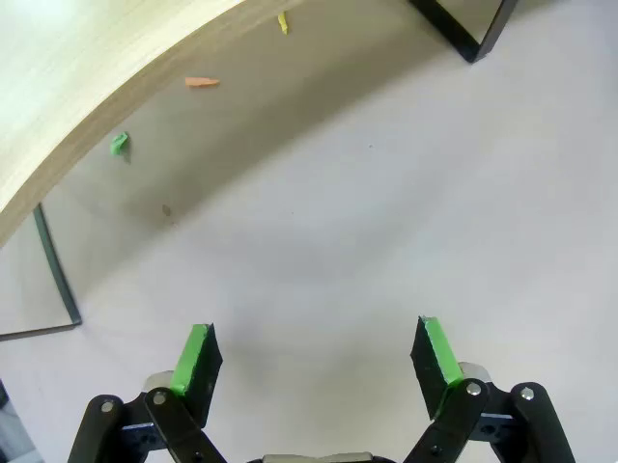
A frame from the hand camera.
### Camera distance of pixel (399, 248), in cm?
Maybe 23 centimeters.

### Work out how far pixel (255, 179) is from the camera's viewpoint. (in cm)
25 centimeters or so.

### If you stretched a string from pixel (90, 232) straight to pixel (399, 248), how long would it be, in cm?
26 centimeters

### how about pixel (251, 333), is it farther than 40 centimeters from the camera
No.

